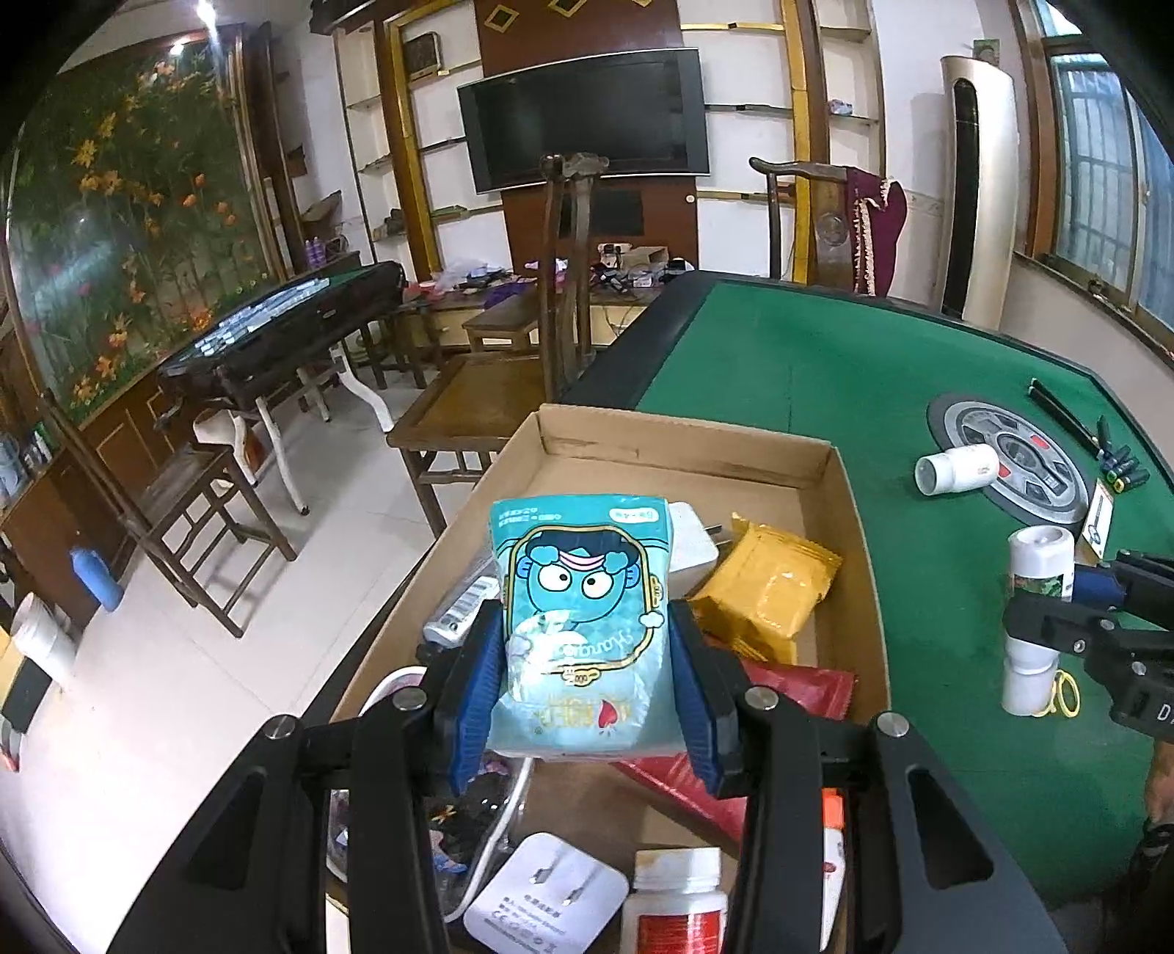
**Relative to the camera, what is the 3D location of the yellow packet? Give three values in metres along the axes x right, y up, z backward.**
[0.079, -0.043, -0.185]

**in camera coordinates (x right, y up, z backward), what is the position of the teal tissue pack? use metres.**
[-0.001, -0.018, -0.117]

